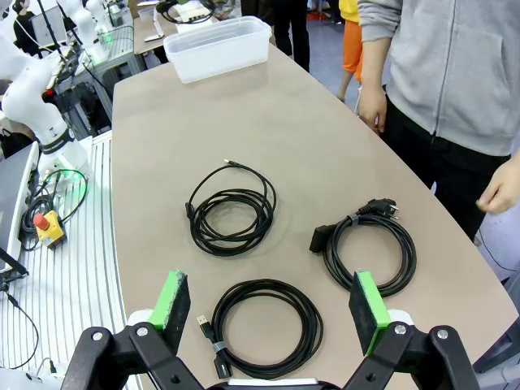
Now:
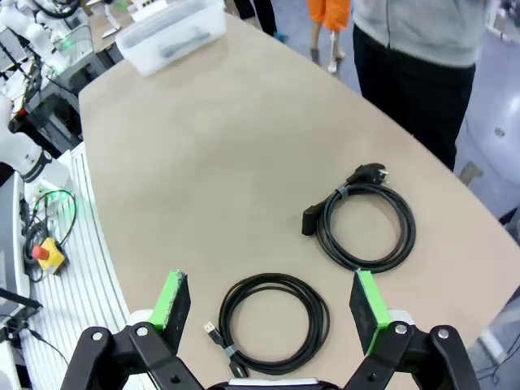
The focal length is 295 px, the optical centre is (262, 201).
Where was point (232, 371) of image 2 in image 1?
[216, 367]
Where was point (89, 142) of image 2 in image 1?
[117, 130]
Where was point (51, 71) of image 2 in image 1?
[89, 59]
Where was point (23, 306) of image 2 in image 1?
[9, 268]
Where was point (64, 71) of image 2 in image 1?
[101, 63]
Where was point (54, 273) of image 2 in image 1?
[49, 246]
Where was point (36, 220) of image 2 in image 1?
[44, 192]
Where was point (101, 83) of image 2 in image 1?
[140, 80]
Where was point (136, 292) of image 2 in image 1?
[134, 275]
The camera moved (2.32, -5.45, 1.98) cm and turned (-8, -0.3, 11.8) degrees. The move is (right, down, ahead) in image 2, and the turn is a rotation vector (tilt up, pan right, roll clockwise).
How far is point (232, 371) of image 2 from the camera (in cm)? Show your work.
Match in image 1: (216, 367)
Lens distortion: too large to triangulate
Estimated depth ~ 36.6 cm
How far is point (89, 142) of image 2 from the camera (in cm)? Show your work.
Match in image 1: (117, 130)
Lens distortion: too large to triangulate
Estimated depth ~ 69.9 cm
